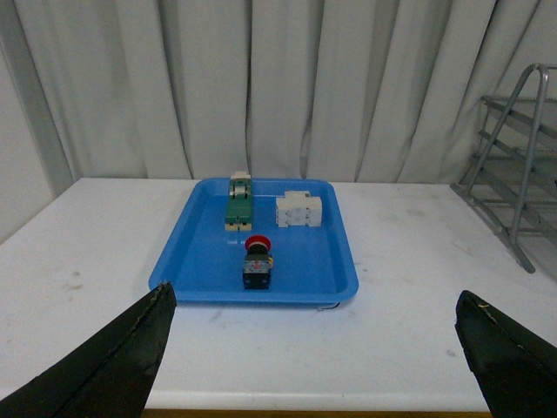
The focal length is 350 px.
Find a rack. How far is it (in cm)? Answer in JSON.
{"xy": [528, 193], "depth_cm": 53.8}
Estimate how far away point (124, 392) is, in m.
0.075
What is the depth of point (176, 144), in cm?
67.7
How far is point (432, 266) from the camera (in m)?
0.514
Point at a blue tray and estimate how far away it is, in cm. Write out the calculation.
Pixel: (202, 257)
Opposite edges: (168, 238), (348, 244)
Span in pixels = sqrt((348 - 168)^2 + (244 - 238)^2) = 180 px
Physical span ≈ 26.0 cm
Depth = focal length * physical span / span in pixels = 350 * 26.0 / 180 = 50.6 cm
